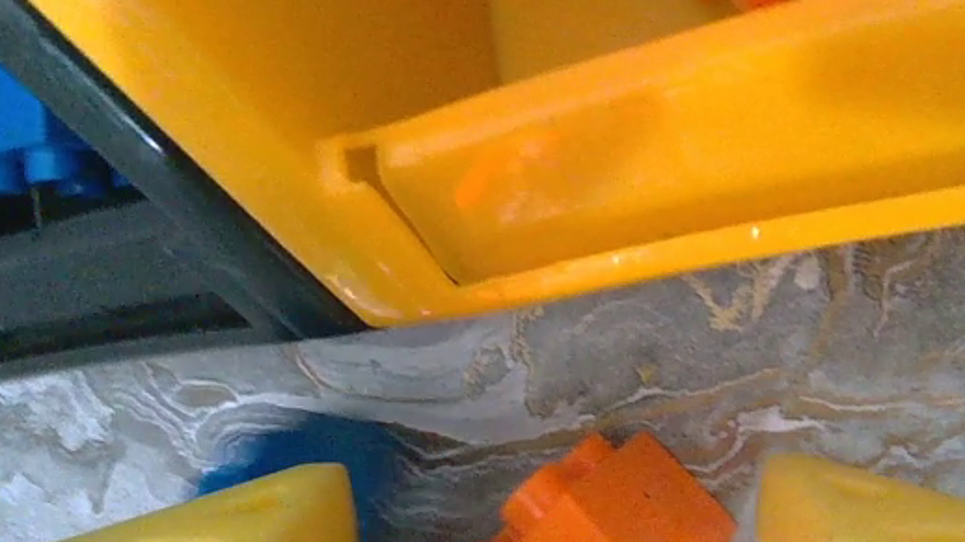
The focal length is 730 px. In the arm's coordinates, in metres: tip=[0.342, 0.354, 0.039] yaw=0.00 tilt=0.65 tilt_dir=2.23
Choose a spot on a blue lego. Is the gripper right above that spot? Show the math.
Blue lego: pixel (10, 144)
Spot straight below the gripper: (556, 496)
Gap right in the image ≈ -0.091 m
Gap up in the image ≈ 0.052 m
Image right, in the arm's axes = (cos(yaw), sin(yaw)) = (cos(0.00), sin(0.00)) = (1.000, 0.000)
Image up, in the arm's axes = (-sin(yaw), cos(yaw)) = (0.000, 1.000)
Move = gap right × image right + gap up × image up = -0.091 × (1.000, 0.000) + 0.052 × (0.000, 1.000) = (-0.091, 0.052) m
Target = tip + move = (0.342, 0.354) + (-0.091, 0.052) = (0.251, 0.406) m
Length of the move = √((-0.091)² + 0.052²) = 0.105 m
Lined up (within 0.02 m)? 0.105 ≥ 0.02, so no
